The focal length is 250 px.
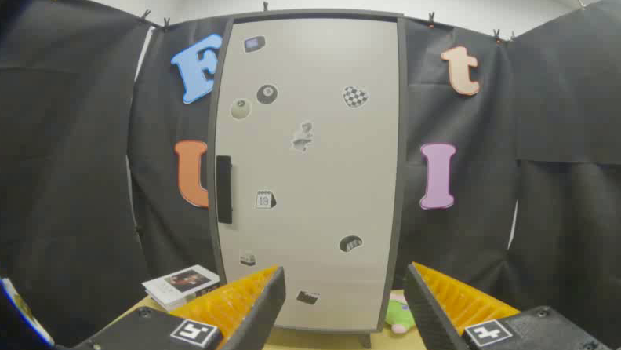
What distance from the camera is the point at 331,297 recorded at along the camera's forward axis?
0.538 metres

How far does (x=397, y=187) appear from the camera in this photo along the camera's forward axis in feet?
1.643

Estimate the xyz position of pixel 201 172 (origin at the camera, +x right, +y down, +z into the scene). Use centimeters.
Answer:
(-46.4, -1.1, 99.7)

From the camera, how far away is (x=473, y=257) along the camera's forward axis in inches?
37.84

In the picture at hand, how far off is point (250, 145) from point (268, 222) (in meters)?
0.192

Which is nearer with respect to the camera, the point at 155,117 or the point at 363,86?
the point at 363,86

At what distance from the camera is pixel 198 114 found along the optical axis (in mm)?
991

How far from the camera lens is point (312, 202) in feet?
1.716

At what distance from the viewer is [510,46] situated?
0.756 meters

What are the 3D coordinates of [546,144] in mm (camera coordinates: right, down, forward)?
(937, -140, 670)

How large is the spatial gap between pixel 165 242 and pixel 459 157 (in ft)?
4.627

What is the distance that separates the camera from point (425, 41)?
928 mm

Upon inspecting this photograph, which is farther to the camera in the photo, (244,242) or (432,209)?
(432,209)

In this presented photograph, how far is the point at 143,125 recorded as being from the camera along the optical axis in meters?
0.964

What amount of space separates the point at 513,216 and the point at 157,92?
1813mm

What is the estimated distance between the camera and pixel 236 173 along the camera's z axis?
533mm

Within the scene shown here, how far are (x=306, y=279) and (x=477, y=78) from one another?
116.8 cm

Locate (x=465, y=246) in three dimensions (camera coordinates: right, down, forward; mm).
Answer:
(707, 392, 968)

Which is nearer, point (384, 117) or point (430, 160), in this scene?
point (384, 117)

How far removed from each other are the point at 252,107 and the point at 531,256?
1239mm

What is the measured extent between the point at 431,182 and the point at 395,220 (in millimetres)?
584
